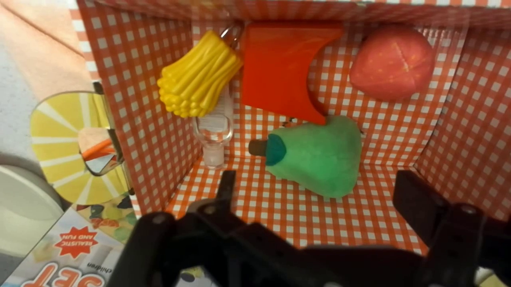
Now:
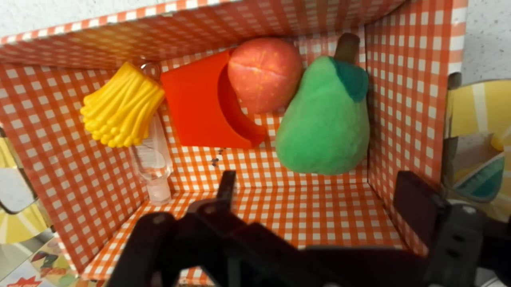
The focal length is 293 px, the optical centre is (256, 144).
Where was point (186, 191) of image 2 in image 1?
[236, 156]
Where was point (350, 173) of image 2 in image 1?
[402, 157]
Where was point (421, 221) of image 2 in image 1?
on the gripper
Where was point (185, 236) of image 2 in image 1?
on the gripper
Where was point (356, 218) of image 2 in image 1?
hidden
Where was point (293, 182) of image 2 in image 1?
hidden
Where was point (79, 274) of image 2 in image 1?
hidden
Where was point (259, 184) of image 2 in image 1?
hidden
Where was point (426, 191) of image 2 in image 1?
on the gripper
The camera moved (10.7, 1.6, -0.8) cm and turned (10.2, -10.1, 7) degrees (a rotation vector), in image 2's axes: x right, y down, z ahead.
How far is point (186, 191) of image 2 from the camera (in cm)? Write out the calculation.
Match in image 1: (236, 156)
Lens distortion: small
With the camera's turn undone = (236, 156) rotated by (-10.2, 10.1, -7) degrees = (293, 209)
Parallax in x = 293 - 186 = 107 px
Pixels from centre = 293 - 256 = 37 px
Depth = (focal length * move right - pixels from centre * move ahead) / parallax = (293 * 10.7 - 37 * (-0.8)) / 107 = (3135.1 - (-29.6)) / 107 = 3164.7 / 107 = 29.6 cm
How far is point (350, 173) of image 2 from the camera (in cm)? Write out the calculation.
Match in image 1: (402, 157)
Lens distortion: small
With the camera's turn undone = (402, 157) rotated by (-10.2, 10.1, -7) degrees = (481, 191)
Parallax in x = 481 - 350 = 131 px
Pixels from centre = 481 - 256 = 225 px
Depth = (focal length * move right - pixels from centre * move ahead) / parallax = (293 * 10.7 - 225 * (-0.8)) / 131 = (3135.1 - (-180)) / 131 = 3315.1 / 131 = 25.3 cm
